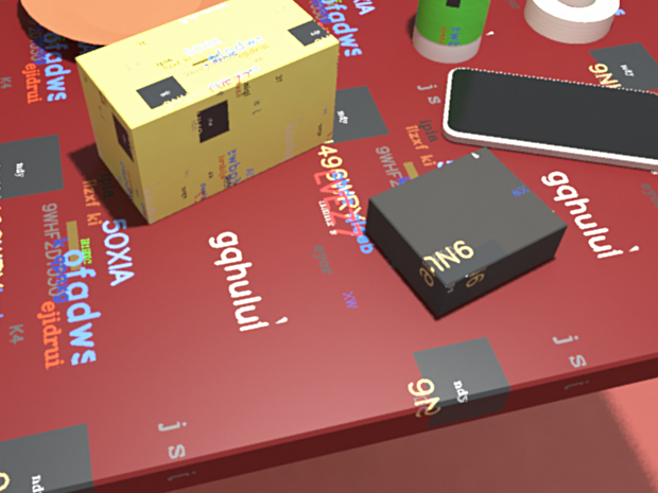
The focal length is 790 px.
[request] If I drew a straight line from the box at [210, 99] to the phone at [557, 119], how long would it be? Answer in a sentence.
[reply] I'd say 23.3 cm.
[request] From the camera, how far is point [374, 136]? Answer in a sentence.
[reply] Point [374, 136] sits about 51.3 cm away.
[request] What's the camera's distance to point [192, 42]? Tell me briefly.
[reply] Close to 44.2 cm.
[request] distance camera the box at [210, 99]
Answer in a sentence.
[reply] The box at [210, 99] sits about 41.8 cm away.
